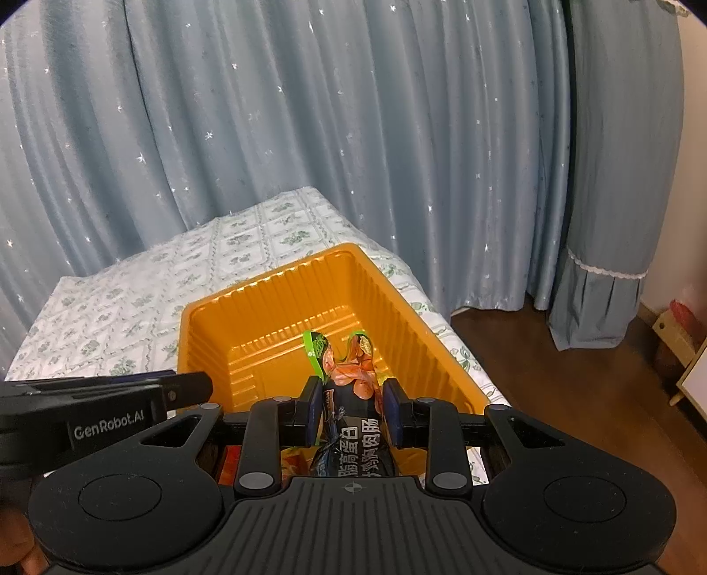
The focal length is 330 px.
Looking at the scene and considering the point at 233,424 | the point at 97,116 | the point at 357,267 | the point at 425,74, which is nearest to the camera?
the point at 233,424

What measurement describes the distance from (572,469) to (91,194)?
99.7 centimetres

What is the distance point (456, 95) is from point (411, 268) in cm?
57.7

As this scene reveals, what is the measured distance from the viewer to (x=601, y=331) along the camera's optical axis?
1.04m

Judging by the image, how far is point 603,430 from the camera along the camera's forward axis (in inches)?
33.69

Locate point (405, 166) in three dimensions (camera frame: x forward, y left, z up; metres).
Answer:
(0.852, -0.150, 0.387)

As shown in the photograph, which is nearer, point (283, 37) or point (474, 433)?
point (474, 433)

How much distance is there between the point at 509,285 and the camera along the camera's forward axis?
1263 millimetres

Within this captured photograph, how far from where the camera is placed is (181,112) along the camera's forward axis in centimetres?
61.4

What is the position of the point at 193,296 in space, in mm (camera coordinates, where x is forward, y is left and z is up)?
(481, 248, 16)

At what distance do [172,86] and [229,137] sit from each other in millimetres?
207

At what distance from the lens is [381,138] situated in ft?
2.72

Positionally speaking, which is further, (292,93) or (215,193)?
(215,193)

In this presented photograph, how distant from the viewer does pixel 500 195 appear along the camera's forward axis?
1.04 metres

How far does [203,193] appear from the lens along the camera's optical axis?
2.457 feet

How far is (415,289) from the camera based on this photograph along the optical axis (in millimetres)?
396

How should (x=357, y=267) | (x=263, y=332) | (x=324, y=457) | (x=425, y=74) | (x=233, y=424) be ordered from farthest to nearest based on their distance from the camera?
1. (x=425, y=74)
2. (x=263, y=332)
3. (x=357, y=267)
4. (x=324, y=457)
5. (x=233, y=424)

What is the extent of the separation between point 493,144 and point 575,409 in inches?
37.97

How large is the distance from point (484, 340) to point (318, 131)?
100.2 centimetres

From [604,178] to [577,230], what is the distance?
24.6 cm

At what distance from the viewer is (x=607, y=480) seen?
0.151 feet

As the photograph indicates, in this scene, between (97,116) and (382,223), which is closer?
(97,116)

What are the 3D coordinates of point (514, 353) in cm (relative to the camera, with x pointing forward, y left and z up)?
(119.8, -64.5, -18.7)
